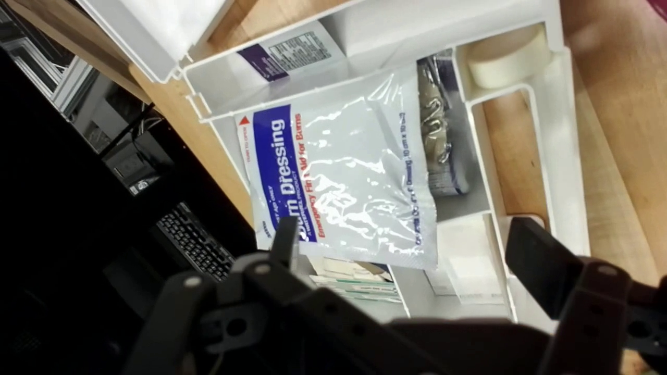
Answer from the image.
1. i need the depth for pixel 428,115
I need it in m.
Around 0.19 m.
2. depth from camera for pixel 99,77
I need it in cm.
I'd say 174 cm.
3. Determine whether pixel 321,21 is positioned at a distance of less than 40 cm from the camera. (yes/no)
yes
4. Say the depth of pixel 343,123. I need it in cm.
22 cm from the camera.
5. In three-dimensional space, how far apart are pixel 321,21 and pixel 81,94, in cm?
Roughly 208 cm.
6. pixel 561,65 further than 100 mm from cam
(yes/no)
yes
